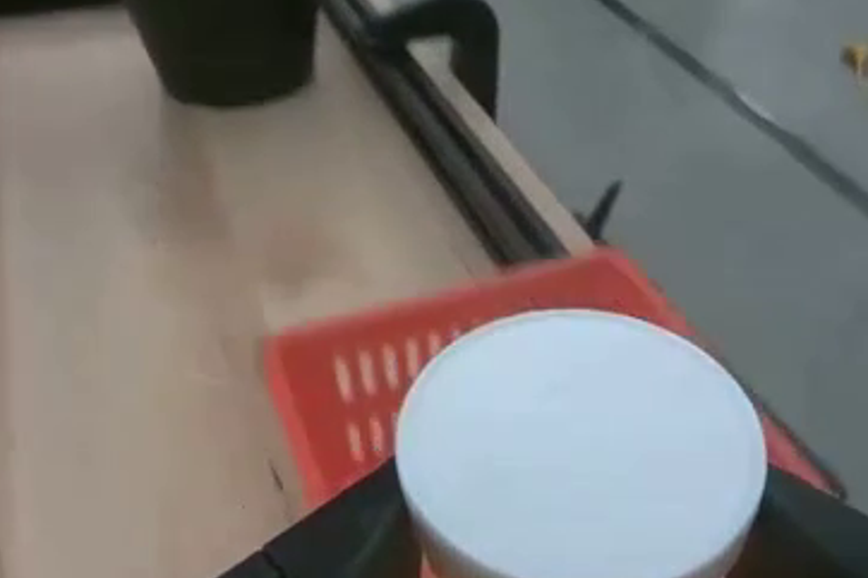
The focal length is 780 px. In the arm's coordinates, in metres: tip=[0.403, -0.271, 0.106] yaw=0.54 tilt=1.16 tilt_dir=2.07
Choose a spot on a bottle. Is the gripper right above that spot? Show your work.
Bottle: pixel (581, 502)
Spot straight below the gripper: (571, 483)
Gap right in the image: about -0.002 m
Gap up in the image: about -0.013 m
Image right, in the arm's axes = (cos(yaw), sin(yaw)) = (cos(0.54), sin(0.54)) = (0.858, 0.514)
Image up, in the arm's axes = (-sin(yaw), cos(yaw)) = (-0.514, 0.858)
Move = gap right * image right + gap up * image up = -0.002 * (0.858, 0.514) + (-0.013) * (-0.514, 0.858) = (0.005, -0.012) m
Goal = tip + move = (0.403, -0.271) + (0.005, -0.012) = (0.408, -0.283) m
Length of the move = sqrt(0.005^2 + (-0.012)^2) = 0.013 m
Lined up (within 0.02 m)? 0.013 < 0.02, so yes
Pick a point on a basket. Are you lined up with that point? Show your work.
Basket: pixel (356, 382)
Spot straight below the gripper: (571, 483)
Gap right in the image: about -0.044 m
Gap up in the image: about 0.090 m
Image right, in the arm's axes = (cos(yaw), sin(yaw)) = (cos(0.54), sin(0.54)) = (0.858, 0.514)
Image up, in the arm's axes = (-sin(yaw), cos(yaw)) = (-0.514, 0.858)
Move = gap right * image right + gap up * image up = -0.044 * (0.858, 0.514) + 0.090 * (-0.514, 0.858) = (-0.084, 0.055) m
Goal = tip + move = (0.403, -0.271) + (-0.084, 0.055) = (0.319, -0.216) m
Length of the move = sqrt((-0.084)^2 + 0.055^2) = 0.100 m
Lined up (within 0.02 m)? 0.100 >= 0.02, so no
